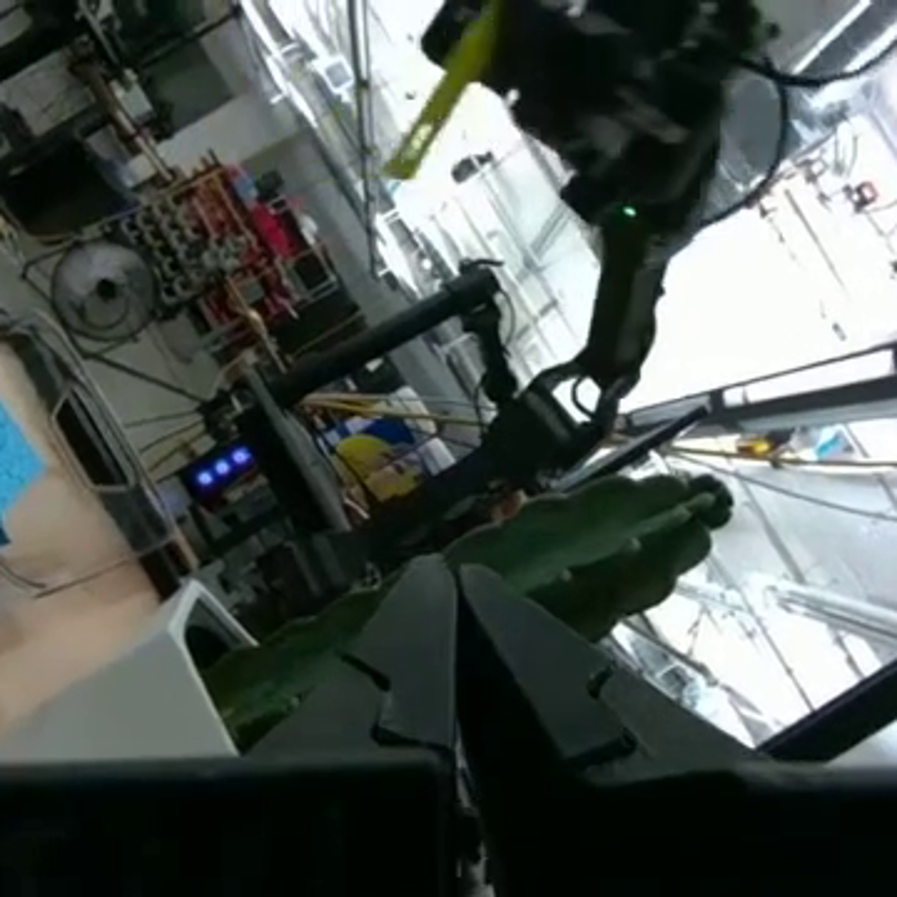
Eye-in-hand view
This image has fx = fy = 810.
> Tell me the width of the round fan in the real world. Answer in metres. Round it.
0.4 m
